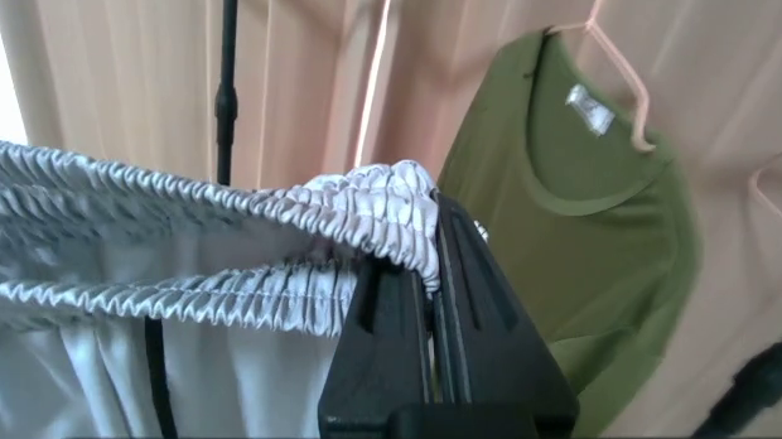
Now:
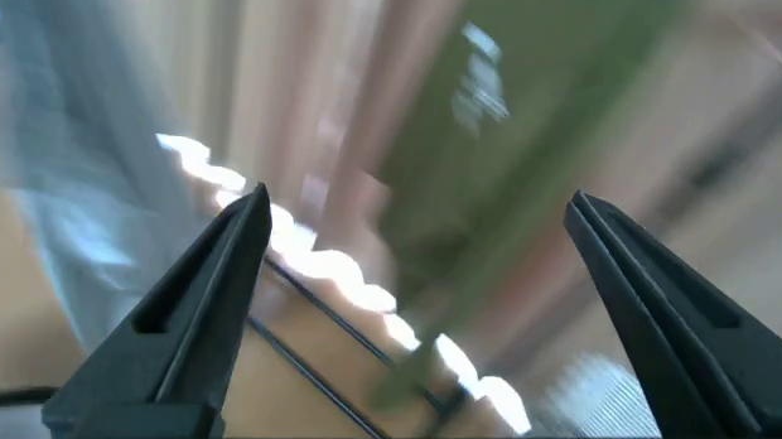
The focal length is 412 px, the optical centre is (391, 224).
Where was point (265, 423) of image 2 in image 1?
out of view
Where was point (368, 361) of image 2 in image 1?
out of view
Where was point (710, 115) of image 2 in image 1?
[735, 272]
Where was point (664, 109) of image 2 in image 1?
hidden
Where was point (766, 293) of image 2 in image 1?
out of view
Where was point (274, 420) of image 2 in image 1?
out of view
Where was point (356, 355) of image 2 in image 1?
out of view
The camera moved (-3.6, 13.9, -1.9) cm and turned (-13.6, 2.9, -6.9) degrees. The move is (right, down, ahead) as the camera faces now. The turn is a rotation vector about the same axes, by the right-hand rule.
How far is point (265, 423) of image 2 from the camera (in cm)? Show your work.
Same point in image 1: out of view, so can't triangulate
Depth by eye ~ 79.1 cm
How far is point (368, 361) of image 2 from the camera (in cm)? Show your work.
Same point in image 1: out of view, so can't triangulate
Depth by eye ~ 93.0 cm
